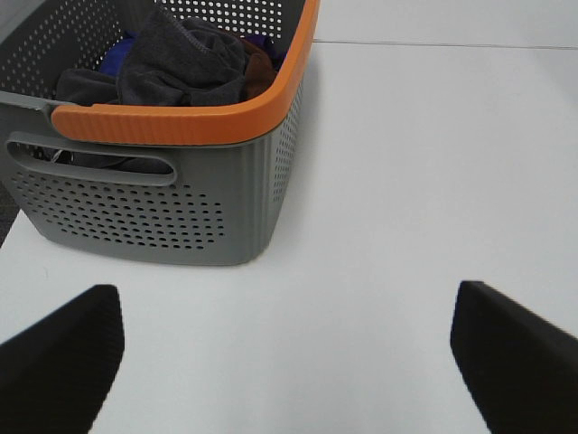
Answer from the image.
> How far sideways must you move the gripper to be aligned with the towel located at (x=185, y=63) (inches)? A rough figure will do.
left: 4
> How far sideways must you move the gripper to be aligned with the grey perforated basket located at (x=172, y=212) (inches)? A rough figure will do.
left: 3
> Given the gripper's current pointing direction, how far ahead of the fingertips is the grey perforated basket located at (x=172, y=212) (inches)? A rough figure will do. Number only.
9
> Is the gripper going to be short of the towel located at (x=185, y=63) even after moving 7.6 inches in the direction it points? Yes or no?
yes
